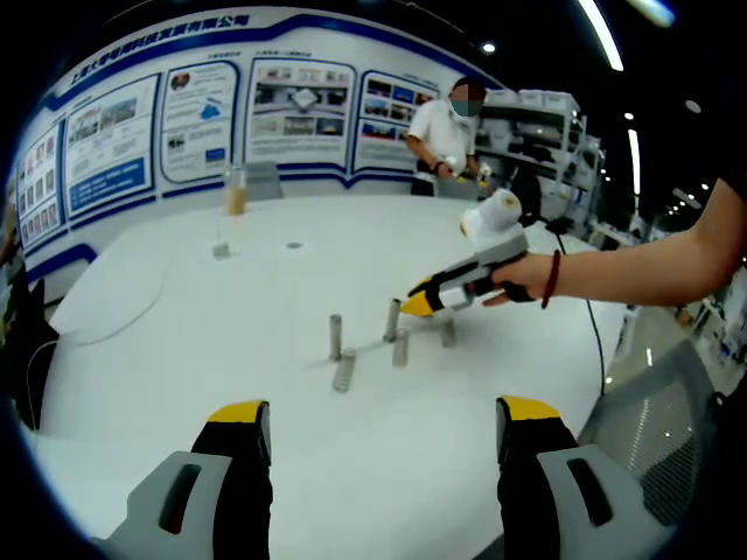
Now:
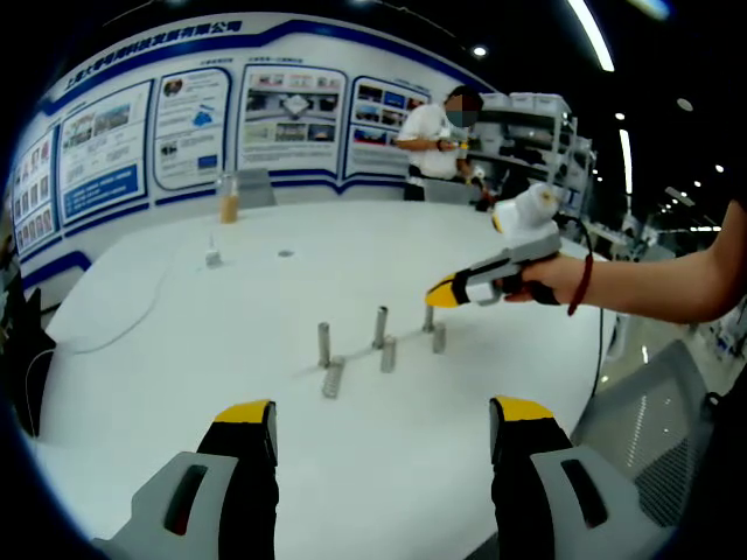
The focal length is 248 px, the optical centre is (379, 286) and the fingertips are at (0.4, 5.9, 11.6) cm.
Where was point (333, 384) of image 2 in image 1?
[344, 378]
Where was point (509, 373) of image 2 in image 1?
[519, 370]
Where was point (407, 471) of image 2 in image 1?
[416, 469]
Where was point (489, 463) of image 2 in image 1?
[495, 462]
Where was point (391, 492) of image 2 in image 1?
[399, 490]
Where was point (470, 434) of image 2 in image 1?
[477, 432]
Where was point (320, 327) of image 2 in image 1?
[332, 318]
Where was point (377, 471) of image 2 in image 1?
[386, 468]
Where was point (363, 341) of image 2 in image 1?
[375, 333]
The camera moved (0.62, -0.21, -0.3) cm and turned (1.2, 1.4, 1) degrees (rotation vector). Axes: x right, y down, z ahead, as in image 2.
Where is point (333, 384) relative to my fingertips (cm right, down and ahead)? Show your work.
Match in image 1: (344, 378)
Lens distortion: small
Corrected for the turn = (344, 378) rotated by (-1.2, -1.4, -1) degrees = (339, 385)
Shift in x = 339 − 333 = 6 px, too small to triangulate
Depth by eye ≈ 24.6 cm
Right of the camera ≈ -4.9 cm
Down from the camera ≈ 10.5 cm
Offset = (right, down, depth) − fingertips = (-4.9, 10.5, 24.6) − (0.4, 5.9, 11.6) = (-5.3, 4.6, 13.0) cm
Between the fingers? no
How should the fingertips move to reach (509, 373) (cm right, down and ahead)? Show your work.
Match in image 1: (519, 370)
Lens distortion: too large to triangulate
Depth by eye ≈ 27.9 cm
Right of the camera ≈ 17.1 cm
Down from the camera ≈ 11.5 cm
Offset = (right, down, depth) − fingertips = (17.1, 11.5, 27.9) − (0.4, 5.9, 11.6) = (16.7, 5.6, 16.3) cm
Between the fingers? no
